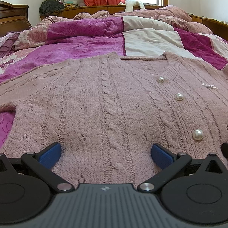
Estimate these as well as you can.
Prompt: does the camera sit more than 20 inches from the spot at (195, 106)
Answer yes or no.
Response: no

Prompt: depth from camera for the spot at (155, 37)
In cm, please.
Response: About 54.2 centimeters.

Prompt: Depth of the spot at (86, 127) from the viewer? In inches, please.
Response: 6.1 inches, roughly.

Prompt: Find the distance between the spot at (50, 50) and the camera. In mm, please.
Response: Somewhere near 499 millimeters.

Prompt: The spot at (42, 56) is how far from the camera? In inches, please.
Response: It's roughly 16.6 inches from the lens.

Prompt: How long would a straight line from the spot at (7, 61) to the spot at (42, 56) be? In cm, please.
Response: About 23.2 centimeters, straight-line.

